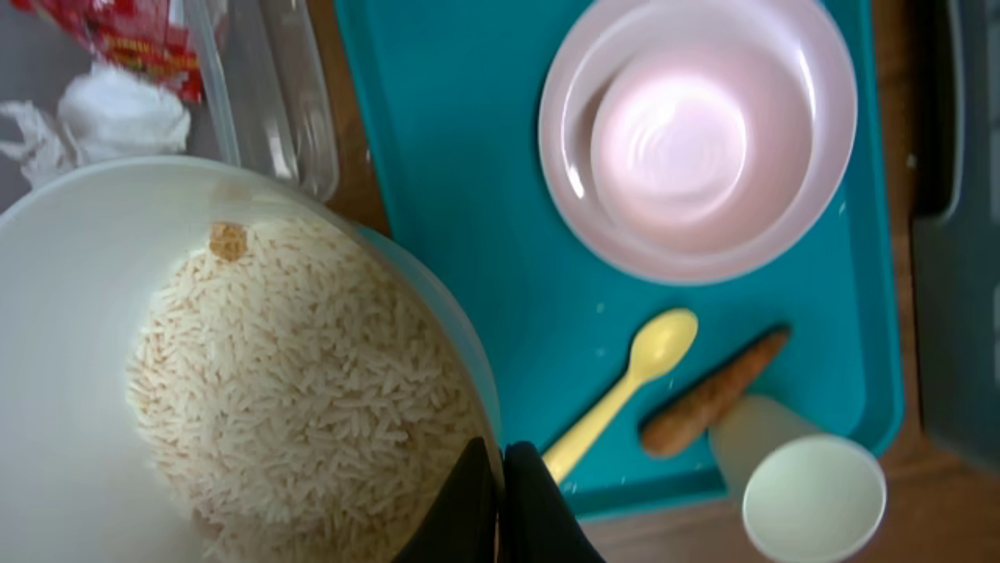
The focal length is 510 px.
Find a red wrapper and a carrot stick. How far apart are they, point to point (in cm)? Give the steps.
Red wrapper: pixel (116, 24), depth ≈ 30.5 cm
Carrot stick: pixel (711, 398), depth ≈ 33.2 cm
Difference in the image plane ≈ 43.9 cm
Depth difference = 33.2 - 30.5 = 2.7 cm
Total distance = sqrt(difference in the image plane^2 + depth difference^2) = sqrt(43.9^2 + 2.7^2) = 44.0 cm
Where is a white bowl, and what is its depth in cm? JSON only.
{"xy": [64, 313], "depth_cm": 10.6}
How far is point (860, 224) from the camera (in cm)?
32.1
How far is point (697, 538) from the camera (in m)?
0.379
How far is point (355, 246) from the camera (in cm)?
12.1
